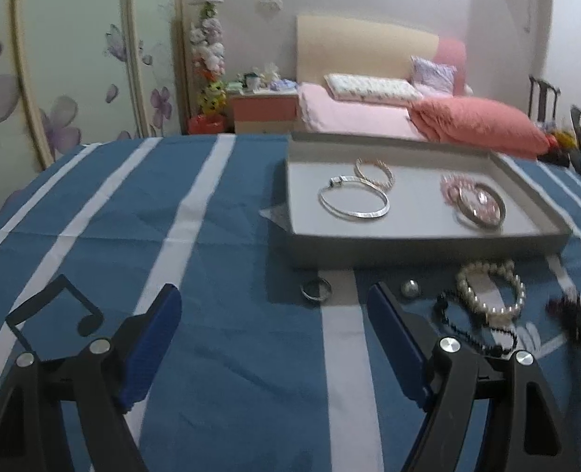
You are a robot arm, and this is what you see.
**Question:** Along the viewing direction, how far away is point <389, 206> (inches)? Roughly is fine.
**Answer:** That's 11 inches.

**Question:** What distance is point <222, 220> from the camera at (inches)? Roughly is fine.
**Answer:** I'd say 10 inches.

**Question:** how far away is point <289, 17> from the camera in this shot
(Unit: inches) Roughly is fine.
**Answer:** 66 inches.

**Question:** Nearer to camera: point <403, 55>, or point <442, 181>?
**Answer:** Point <442, 181> is the nearer one.

**Question:** How far away from the viewer does point <53, 243> sit (inches)? Roughly is fine.
**Answer:** 9 inches, roughly.

**Question:** Find the distance between point <437, 279> and the camera. (Unit: inches) Roughly is fine.
**Answer:** Roughly 8 inches.

**Question:** What distance is there between point <222, 220> and point <442, 181> (inches)? Roughly is fine.
**Answer:** Close to 11 inches.

